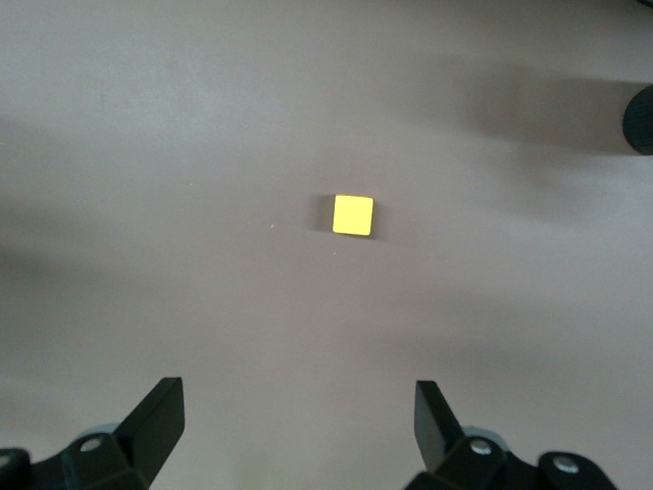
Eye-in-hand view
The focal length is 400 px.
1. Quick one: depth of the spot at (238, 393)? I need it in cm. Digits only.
62.5
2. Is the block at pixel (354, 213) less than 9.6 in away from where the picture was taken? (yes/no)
No.
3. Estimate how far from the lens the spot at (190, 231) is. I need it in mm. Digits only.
583
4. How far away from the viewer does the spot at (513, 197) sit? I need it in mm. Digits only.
562
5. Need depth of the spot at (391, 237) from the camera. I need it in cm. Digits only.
57.7
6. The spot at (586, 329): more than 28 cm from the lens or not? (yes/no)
Yes.
